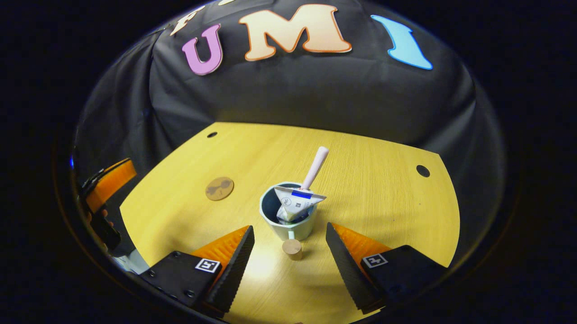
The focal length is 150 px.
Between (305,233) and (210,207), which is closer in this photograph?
(305,233)

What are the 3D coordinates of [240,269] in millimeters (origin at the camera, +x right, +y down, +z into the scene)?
(-37, 90, 78)

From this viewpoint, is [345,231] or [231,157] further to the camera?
[231,157]

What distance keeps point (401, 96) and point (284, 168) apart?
1.541 ft

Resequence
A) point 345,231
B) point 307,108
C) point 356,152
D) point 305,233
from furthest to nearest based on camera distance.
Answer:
point 307,108 → point 356,152 → point 305,233 → point 345,231

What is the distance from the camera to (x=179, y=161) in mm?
454

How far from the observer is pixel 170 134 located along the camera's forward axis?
79.5 centimetres

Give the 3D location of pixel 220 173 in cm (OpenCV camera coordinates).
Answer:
(-19.8, 2.3, 38.6)

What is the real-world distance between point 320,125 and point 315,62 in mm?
271

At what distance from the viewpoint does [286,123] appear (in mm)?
564

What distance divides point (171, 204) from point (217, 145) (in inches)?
12.28

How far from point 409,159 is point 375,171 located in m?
0.151

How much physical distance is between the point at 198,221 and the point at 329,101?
0.557 meters

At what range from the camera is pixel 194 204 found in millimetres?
302

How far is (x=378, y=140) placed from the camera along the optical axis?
42.9cm

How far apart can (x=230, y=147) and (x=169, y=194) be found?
0.954ft

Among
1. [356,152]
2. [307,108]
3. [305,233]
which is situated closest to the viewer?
[305,233]

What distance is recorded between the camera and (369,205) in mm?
252

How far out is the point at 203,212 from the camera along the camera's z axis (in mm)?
283

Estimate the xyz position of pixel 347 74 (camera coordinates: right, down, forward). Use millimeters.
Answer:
(186, -328, 344)

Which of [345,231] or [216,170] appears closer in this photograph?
[345,231]

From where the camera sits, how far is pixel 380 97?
0.351 meters

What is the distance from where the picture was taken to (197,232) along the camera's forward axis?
23.8cm
